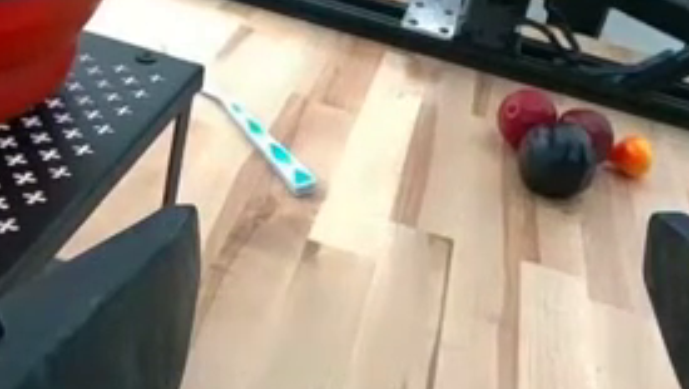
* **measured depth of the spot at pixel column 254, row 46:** 52.7 cm.
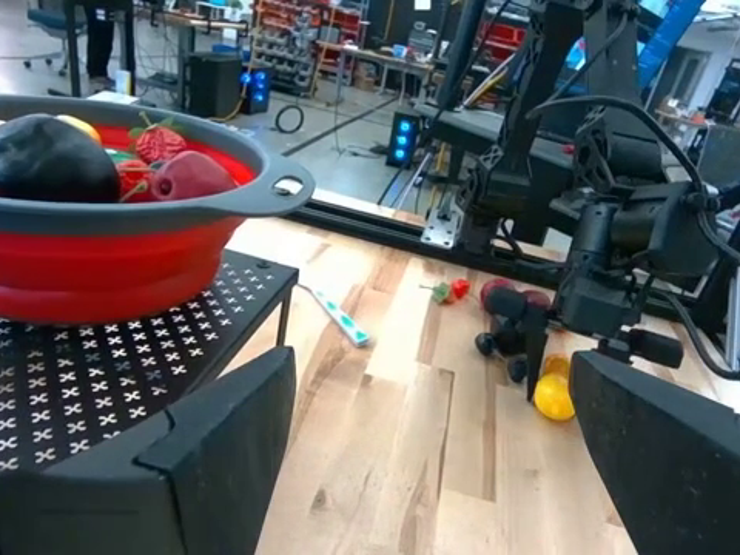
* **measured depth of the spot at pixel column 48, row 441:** 18.8 cm.
